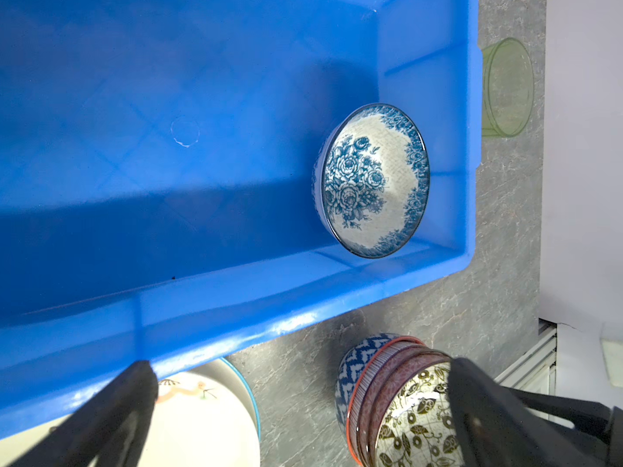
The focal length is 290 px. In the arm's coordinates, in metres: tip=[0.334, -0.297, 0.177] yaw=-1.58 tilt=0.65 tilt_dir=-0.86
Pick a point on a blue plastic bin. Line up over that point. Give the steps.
Blue plastic bin: pixel (111, 101)
Spot straight below the gripper: (192, 270)
Error right in the picture ≈ -0.050 m
Error up in the picture ≈ 0.114 m
Picture right, in the arm's axes = (cos(yaw), sin(yaw)) = (cos(-1.58), sin(-1.58)) = (-0.009, -1.000)
Picture up, in the arm's axes = (-sin(yaw), cos(yaw)) = (1.000, -0.009)
Move = error right × picture right + error up × picture up = -0.050 × (-0.009, -1.000) + 0.114 × (1.000, -0.009) = (0.114, 0.049) m
New position = tip + move = (0.334, -0.297) + (0.114, 0.049) = (0.448, -0.248) m
Distance to move = √(0.114² + 0.049²) = 0.124 m
Already lined up (within 0.02 m)? 0.124 ≥ 0.02, so no
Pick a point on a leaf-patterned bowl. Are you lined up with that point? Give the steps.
Leaf-patterned bowl: pixel (372, 165)
Spot straight below the gripper: (192, 270)
Error right in the picture ≈ 0.164 m
Error up in the picture ≈ 0.082 m
Picture right, in the arm's axes = (cos(yaw), sin(yaw)) = (cos(-1.58), sin(-1.58)) = (-0.009, -1.000)
Picture up, in the arm's axes = (-sin(yaw), cos(yaw)) = (1.000, -0.009)
Move = error right × picture right + error up × picture up = 0.164 × (-0.009, -1.000) + 0.082 × (1.000, -0.009) = (0.081, -0.165) m
New position = tip + move = (0.334, -0.297) + (0.081, -0.165) = (0.415, -0.462) m
Distance to move = √(0.081² + (-0.165)²) = 0.184 m
Lined up (within 0.02 m)? 0.184 ≥ 0.02, so no
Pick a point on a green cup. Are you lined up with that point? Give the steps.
Green cup: pixel (509, 72)
Spot straight below the gripper: (192, 270)
Error right in the picture ≈ 0.261 m
Error up in the picture ≈ 0.158 m
Picture right, in the arm's axes = (cos(yaw), sin(yaw)) = (cos(-1.58), sin(-1.58)) = (-0.009, -1.000)
Picture up, in the arm's axes = (-sin(yaw), cos(yaw)) = (1.000, -0.009)
Move = error right × picture right + error up × picture up = 0.261 × (-0.009, -1.000) + 0.158 × (1.000, -0.009) = (0.156, -0.262) m
New position = tip + move = (0.334, -0.297) + (0.156, -0.262) = (0.490, -0.559) m
Distance to move = √(0.156² + (-0.262)²) = 0.305 m
Lined up (within 0.02 m)? 0.305 ≥ 0.02, so no
